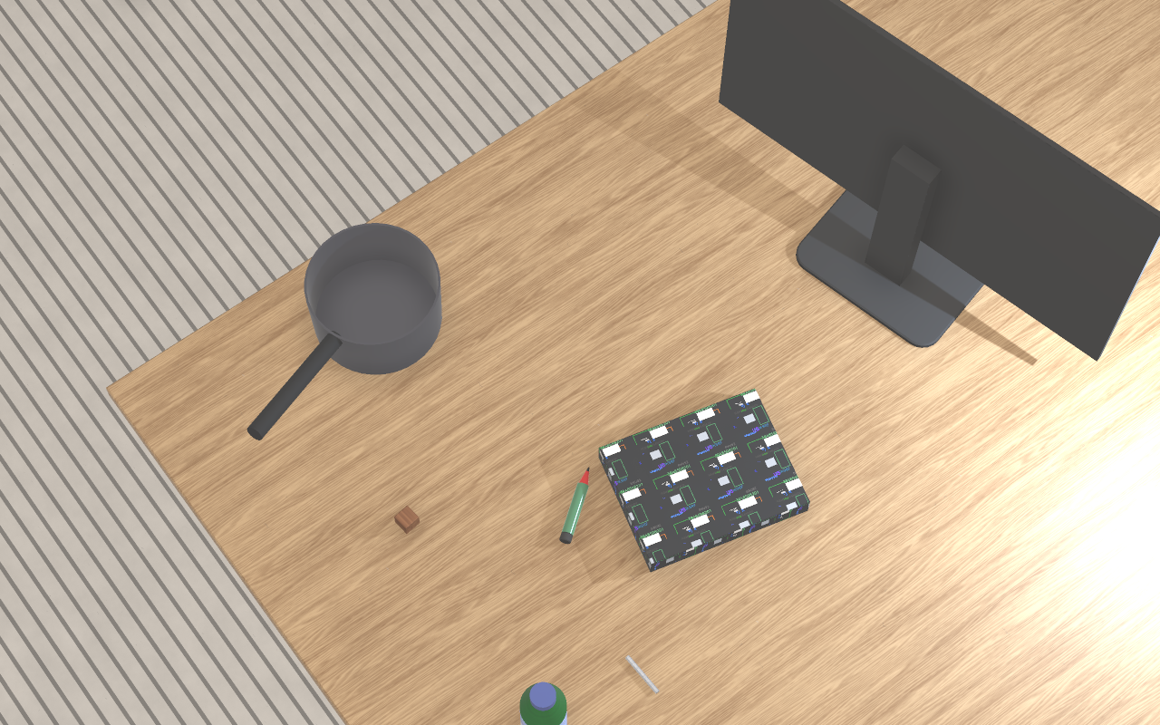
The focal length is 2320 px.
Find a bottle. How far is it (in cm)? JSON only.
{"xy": [543, 705], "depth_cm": 262.6}
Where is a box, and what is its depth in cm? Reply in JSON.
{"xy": [703, 479], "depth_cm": 285.2}
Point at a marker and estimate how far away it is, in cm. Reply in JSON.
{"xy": [575, 508], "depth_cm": 285.3}
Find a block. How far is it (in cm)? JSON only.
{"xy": [407, 519], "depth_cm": 283.9}
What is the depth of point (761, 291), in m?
2.996
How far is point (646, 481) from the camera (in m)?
2.850
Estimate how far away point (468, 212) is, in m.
3.041
